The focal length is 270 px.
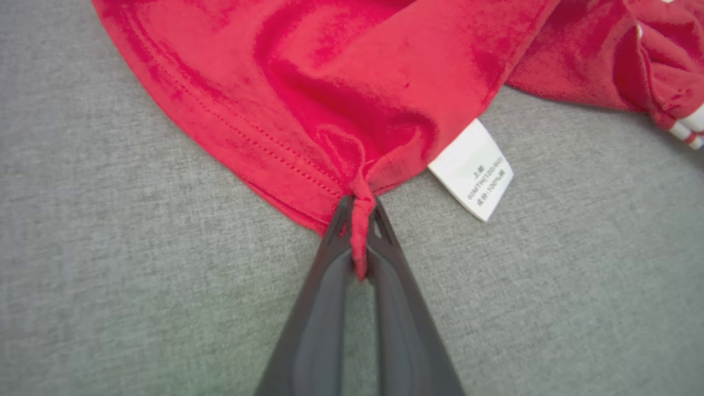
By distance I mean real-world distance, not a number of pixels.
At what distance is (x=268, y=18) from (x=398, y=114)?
0.069 metres

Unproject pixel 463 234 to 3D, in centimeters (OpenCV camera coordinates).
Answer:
(4.2, 1.7, 10.1)

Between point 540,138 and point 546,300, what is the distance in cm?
7.1

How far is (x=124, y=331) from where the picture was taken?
74mm

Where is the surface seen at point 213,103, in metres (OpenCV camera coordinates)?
(-0.053, -0.032, 0.101)

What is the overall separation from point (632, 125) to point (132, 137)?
234mm

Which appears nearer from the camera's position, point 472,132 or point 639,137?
point 472,132

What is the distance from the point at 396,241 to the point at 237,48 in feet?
0.319

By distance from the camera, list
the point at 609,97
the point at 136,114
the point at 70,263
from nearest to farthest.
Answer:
the point at 70,263 < the point at 136,114 < the point at 609,97

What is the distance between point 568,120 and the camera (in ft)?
0.424

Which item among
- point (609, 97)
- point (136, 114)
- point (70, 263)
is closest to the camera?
point (70, 263)

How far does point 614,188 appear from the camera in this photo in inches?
4.73

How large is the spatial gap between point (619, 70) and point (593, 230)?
0.081 meters

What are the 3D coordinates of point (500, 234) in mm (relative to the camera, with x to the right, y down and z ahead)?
(58, 18, 103)

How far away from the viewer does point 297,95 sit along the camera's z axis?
107mm

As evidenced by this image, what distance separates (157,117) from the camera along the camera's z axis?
0.323ft

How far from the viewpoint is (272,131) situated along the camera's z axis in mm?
101

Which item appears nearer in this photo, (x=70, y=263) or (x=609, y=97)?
(x=70, y=263)

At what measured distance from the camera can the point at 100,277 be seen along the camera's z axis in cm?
7.8

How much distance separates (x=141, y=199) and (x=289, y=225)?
0.163 ft

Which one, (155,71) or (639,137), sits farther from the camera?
(639,137)

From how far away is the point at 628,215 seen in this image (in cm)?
11.7

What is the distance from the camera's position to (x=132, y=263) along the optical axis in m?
0.080
